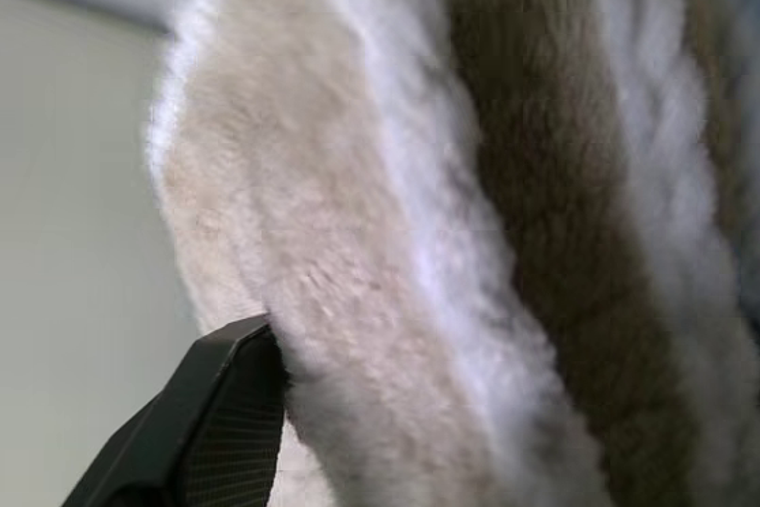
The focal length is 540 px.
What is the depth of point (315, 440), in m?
0.082
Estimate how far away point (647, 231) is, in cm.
6.4
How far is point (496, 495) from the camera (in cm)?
6.5
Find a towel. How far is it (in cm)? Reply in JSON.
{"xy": [443, 240], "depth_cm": 6.0}
